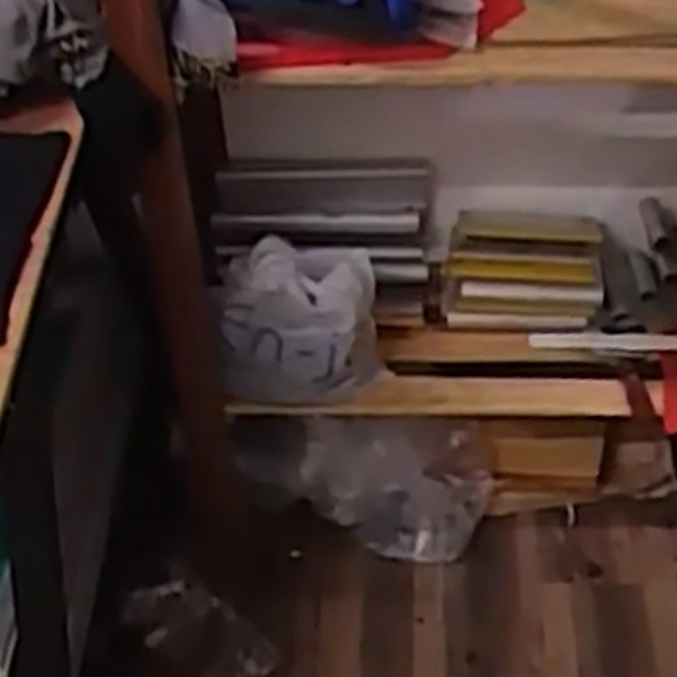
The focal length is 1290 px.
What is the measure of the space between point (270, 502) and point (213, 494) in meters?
0.090

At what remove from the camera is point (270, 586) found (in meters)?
2.045

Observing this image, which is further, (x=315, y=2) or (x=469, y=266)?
(x=469, y=266)

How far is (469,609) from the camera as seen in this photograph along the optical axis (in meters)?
1.924

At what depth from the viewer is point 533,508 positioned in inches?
83.94

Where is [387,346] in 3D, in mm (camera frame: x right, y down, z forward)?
(76, 13, 2025)

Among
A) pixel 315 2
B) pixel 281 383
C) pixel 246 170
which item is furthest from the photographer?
pixel 246 170

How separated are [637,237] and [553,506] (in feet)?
1.523

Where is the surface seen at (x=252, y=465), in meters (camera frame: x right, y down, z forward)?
(-0.131, 0.195, 1.978)

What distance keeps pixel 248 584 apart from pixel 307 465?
0.224 m

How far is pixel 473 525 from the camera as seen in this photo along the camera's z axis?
2020 mm

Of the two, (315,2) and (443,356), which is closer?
(315,2)

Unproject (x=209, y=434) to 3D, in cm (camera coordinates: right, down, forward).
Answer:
(-19.6, 14.7, 197.8)

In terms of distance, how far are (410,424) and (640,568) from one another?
1.422 feet

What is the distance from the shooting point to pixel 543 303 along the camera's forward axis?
1.963 metres

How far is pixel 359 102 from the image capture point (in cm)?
194.6

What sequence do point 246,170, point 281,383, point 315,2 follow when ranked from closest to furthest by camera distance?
point 315,2 → point 281,383 → point 246,170

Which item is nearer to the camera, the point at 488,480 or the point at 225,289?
the point at 225,289

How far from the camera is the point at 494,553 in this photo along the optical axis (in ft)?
6.629

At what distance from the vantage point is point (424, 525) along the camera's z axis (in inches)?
79.62

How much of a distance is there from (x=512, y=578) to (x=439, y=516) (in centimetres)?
15.0

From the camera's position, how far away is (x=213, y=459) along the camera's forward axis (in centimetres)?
199.4

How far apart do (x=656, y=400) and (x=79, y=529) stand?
93.3 centimetres
